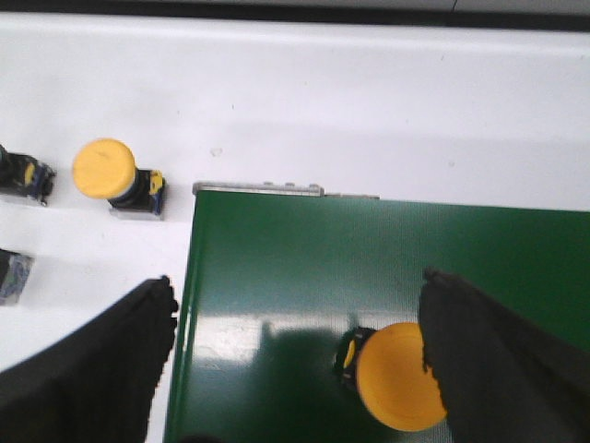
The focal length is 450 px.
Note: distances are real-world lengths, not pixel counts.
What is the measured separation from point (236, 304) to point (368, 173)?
0.491 feet

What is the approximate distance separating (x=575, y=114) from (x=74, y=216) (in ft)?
1.279

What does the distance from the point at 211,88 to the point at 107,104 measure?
86 mm

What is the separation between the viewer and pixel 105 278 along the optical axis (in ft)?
1.082

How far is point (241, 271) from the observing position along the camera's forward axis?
258mm

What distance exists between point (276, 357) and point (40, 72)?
1.026 ft

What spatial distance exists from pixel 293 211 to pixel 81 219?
0.585 ft

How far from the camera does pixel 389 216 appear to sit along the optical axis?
0.263 m

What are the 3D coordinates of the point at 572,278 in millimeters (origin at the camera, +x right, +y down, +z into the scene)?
(151, 42, 248)

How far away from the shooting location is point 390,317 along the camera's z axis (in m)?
0.247

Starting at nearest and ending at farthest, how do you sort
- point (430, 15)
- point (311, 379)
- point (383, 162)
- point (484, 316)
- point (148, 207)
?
1. point (484, 316)
2. point (311, 379)
3. point (148, 207)
4. point (383, 162)
5. point (430, 15)

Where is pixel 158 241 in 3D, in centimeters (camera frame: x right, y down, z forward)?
(-10.2, 3.0, 33.6)

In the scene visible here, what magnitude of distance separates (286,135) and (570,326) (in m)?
0.225

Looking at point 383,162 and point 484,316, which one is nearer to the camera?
point 484,316

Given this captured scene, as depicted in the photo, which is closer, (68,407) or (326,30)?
(68,407)

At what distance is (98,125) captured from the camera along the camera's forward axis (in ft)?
1.201

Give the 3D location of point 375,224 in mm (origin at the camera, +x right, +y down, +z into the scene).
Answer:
(46, 14, 262)

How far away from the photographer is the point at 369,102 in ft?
1.183

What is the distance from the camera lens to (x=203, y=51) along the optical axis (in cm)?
38.1

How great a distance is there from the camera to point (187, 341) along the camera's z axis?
0.249 meters

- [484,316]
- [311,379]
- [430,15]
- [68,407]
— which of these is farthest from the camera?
[430,15]

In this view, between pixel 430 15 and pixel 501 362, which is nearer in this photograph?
pixel 501 362

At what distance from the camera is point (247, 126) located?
360mm
